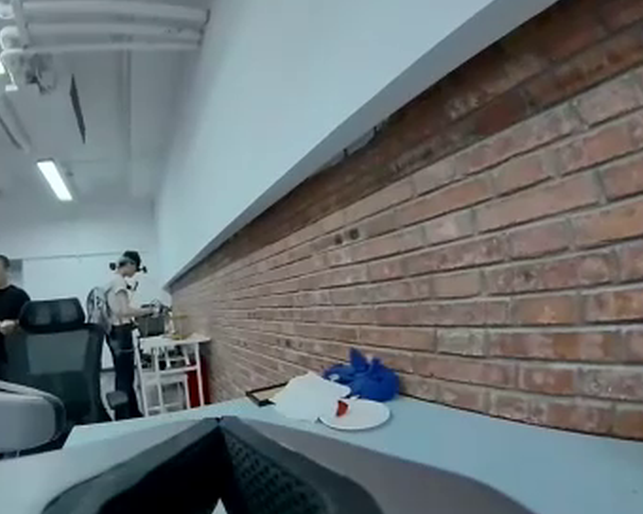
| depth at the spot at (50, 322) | 0.98 metres. |
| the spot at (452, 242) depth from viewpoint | 0.63 metres. |
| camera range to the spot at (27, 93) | 1.25 metres. |
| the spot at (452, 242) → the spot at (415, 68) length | 0.35 metres. |
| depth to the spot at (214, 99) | 1.41 metres. |
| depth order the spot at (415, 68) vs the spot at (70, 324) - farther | The spot at (70, 324). |
